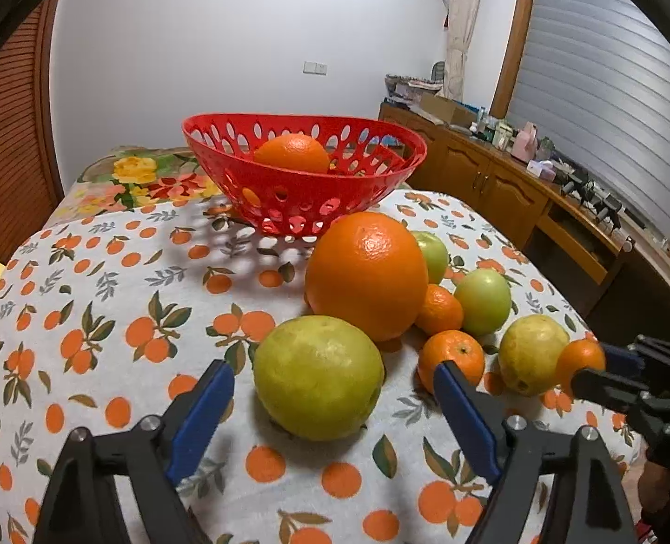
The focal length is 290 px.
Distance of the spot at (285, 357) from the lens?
11.7 cm

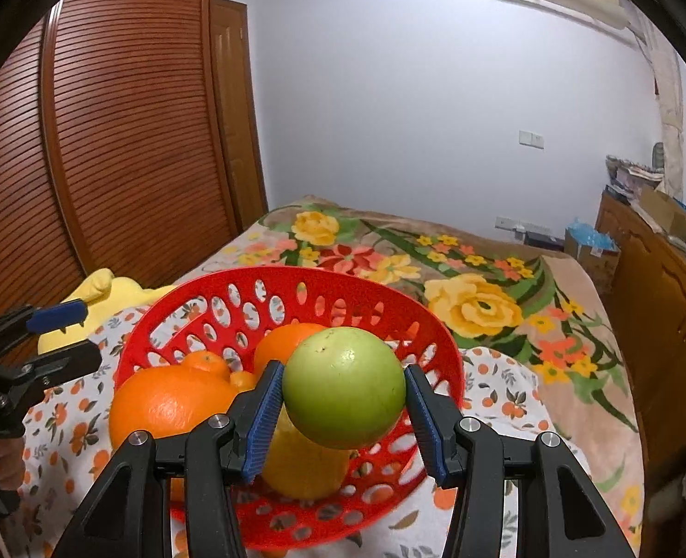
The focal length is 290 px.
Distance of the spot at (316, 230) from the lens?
116.5 cm

